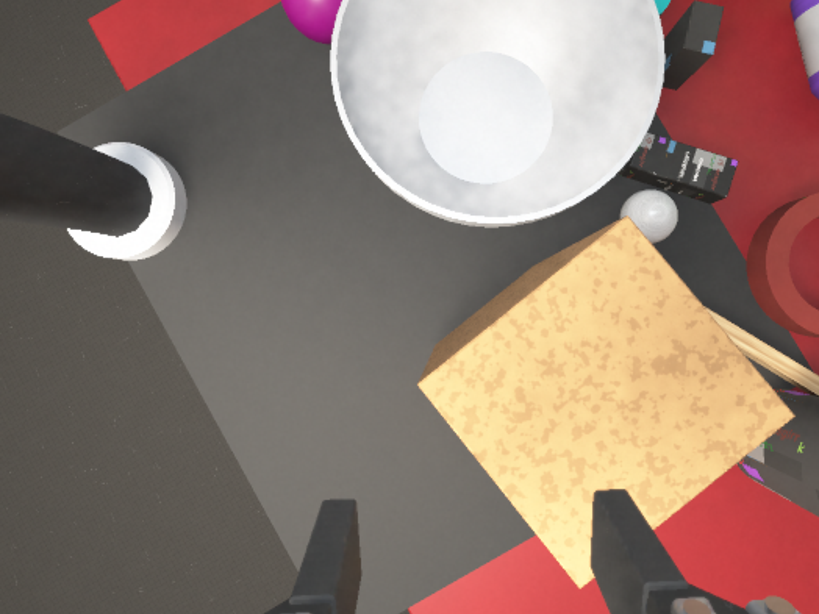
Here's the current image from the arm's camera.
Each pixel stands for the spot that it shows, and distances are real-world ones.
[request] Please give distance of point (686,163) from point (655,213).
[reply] ~5.1 cm.
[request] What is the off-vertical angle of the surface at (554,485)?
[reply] ~90 deg.
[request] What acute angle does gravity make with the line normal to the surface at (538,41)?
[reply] ~47 deg.
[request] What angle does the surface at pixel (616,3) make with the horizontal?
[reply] ~79 deg.
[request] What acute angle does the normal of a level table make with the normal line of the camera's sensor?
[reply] ~5 deg.
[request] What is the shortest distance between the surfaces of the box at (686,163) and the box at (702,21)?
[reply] ~4.8 cm.
